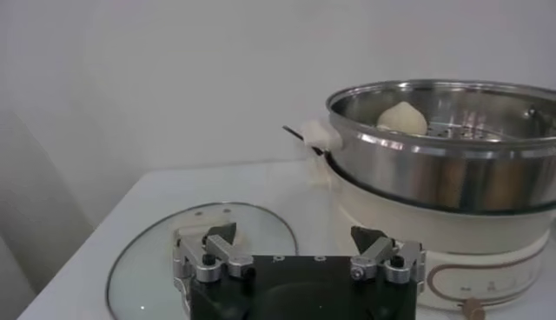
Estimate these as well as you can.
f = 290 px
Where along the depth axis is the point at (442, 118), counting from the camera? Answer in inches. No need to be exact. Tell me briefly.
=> Roughly 18 inches.
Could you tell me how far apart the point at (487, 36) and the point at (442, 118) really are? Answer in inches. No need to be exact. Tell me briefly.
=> approx 12 inches
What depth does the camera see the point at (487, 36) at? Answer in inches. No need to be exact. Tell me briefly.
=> Around 24 inches.
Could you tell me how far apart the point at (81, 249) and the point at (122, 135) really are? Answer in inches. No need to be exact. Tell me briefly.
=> Looks like 11 inches.
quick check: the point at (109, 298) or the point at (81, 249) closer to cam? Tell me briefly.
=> It looks like the point at (109, 298) is nearer.
